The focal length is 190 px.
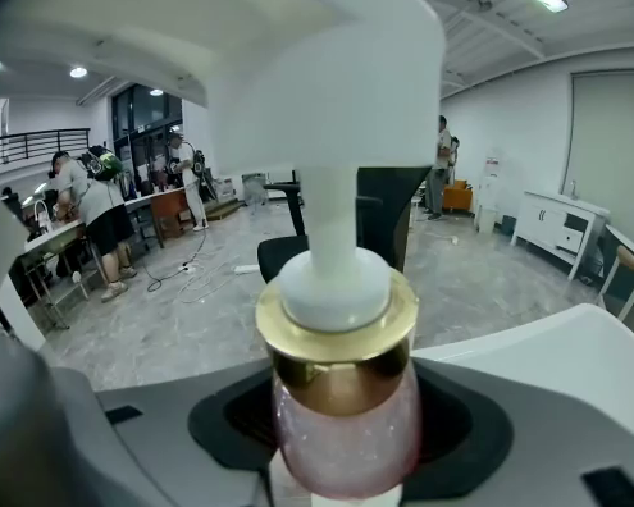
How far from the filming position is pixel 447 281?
1.289 meters

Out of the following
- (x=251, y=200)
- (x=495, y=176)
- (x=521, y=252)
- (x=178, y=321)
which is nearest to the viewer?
(x=178, y=321)

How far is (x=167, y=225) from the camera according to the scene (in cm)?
294.5

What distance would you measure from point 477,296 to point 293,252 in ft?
4.203

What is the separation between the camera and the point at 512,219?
193.0 cm

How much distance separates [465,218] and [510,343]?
3661mm

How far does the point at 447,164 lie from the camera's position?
2539 mm

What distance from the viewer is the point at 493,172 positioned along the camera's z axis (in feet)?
6.980

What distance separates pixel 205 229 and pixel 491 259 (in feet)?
13.352

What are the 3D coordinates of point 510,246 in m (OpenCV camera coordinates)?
(2.401, -0.130, 1.733)

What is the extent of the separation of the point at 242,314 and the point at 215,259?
3.573 ft

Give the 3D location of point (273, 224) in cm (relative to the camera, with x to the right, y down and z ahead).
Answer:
(-69.5, -45.9, 308.7)

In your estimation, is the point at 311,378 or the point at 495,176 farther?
the point at 495,176

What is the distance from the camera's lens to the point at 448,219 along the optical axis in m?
2.836

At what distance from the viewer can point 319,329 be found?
0.152ft

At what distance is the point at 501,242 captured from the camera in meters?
1.854

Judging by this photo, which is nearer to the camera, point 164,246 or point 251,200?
point 164,246
